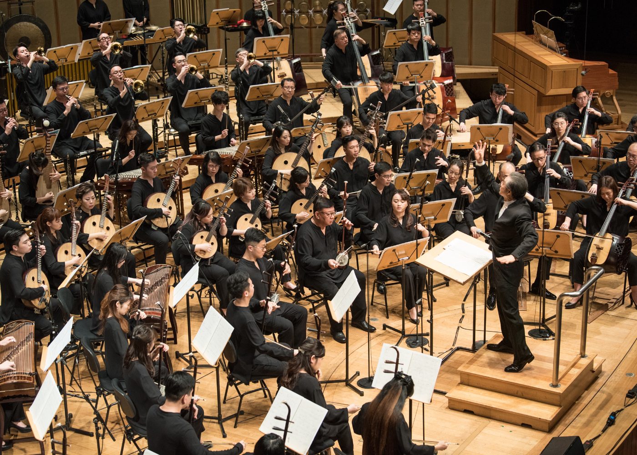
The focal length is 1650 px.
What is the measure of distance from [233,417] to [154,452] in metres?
3.83

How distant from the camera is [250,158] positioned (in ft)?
63.8

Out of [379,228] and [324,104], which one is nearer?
[379,228]

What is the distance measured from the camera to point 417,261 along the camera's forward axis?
12.8m

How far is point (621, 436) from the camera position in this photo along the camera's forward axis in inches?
460

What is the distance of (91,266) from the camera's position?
15789mm

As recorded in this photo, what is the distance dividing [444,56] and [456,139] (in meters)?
3.45

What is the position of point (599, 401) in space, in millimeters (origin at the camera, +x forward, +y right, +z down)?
(12687, 2159, 1341)

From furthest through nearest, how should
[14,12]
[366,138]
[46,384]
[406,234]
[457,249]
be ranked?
[14,12] > [366,138] > [406,234] > [457,249] > [46,384]

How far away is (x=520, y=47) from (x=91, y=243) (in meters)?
11.1

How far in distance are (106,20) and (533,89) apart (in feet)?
21.2

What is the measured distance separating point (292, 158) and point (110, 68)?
496cm

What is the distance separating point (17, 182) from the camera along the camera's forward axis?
61.1ft

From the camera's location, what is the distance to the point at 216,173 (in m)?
17.4

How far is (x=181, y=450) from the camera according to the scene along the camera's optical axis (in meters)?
9.61

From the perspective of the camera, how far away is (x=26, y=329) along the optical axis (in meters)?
12.7

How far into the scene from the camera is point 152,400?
10656 mm

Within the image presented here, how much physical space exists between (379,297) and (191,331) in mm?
2263

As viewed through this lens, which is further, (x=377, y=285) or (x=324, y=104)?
(x=324, y=104)

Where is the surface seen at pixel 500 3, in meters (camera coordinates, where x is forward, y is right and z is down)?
(27.84, 3.07, -3.77)

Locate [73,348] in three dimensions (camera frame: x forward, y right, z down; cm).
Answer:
(1327, -197, 97)

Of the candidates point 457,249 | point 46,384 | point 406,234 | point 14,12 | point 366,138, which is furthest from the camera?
point 14,12

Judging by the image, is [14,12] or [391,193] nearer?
[391,193]
